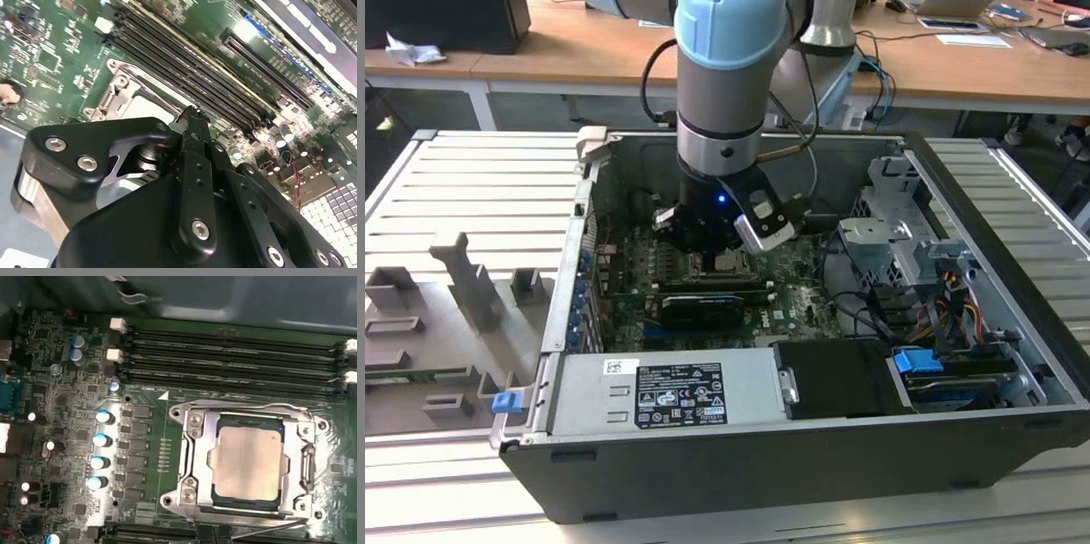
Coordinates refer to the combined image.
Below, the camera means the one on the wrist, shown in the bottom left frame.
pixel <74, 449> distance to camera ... 0.206 m
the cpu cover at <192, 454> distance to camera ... 0.198 m
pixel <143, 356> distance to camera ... 0.213 m
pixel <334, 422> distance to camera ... 0.203 m
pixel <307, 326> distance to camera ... 0.209 m
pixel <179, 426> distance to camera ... 0.206 m
